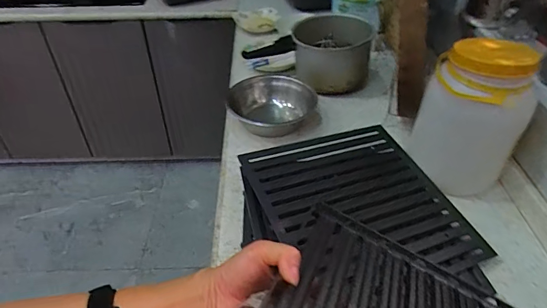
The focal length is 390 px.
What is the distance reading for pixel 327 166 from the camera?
759 mm

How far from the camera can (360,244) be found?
43.5 centimetres

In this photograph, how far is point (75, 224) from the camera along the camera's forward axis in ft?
5.550

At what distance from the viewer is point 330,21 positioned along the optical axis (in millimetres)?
1079

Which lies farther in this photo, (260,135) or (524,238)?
(260,135)

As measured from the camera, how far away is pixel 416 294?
15.81 inches

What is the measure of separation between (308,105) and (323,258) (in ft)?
2.045

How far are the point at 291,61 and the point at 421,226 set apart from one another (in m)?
0.622

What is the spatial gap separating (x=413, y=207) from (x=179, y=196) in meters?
1.239

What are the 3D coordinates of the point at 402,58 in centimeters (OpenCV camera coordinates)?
(23.7, -17.5, 71.8)

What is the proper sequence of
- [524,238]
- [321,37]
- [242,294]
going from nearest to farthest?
[242,294] → [524,238] → [321,37]

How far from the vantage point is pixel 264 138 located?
892 millimetres

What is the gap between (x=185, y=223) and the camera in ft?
5.643

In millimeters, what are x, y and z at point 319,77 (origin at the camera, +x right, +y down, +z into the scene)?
(119, -199, 1014)

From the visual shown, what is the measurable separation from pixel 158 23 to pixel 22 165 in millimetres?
997

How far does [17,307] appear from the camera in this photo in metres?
0.334

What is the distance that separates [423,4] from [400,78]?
13.7 centimetres

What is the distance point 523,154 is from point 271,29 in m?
0.914

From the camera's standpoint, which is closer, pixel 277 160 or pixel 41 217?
pixel 277 160

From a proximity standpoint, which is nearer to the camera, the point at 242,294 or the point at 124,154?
the point at 242,294

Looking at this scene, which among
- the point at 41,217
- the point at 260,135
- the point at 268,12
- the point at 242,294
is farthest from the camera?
the point at 41,217

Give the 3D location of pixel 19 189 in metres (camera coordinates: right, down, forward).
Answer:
(-1.138, 0.159, 1.761)

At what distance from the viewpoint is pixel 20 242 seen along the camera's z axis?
162.0cm
